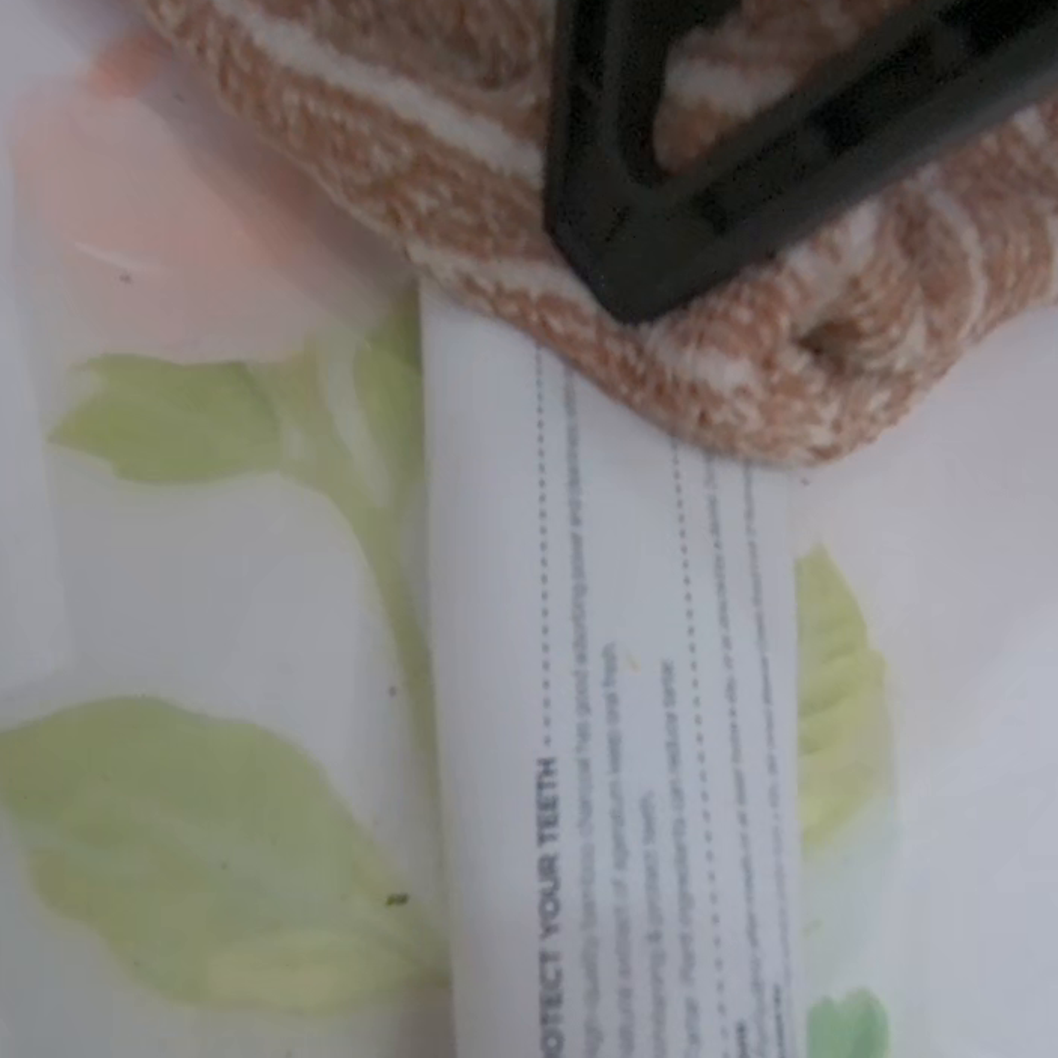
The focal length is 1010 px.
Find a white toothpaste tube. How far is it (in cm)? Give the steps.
Pixel: (614, 628)
Edge pixels: (450, 897), (799, 885)
Size in pixels = √((799 − 450)² + (897 − 885)²) = 349 px
Actual size ≈ 3.2 cm
Depth = focal length × actual size / size in pixels = 1010 × 3.2 / 349 = 9.3 cm
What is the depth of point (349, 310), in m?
0.119
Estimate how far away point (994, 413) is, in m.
0.130
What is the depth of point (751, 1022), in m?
0.087
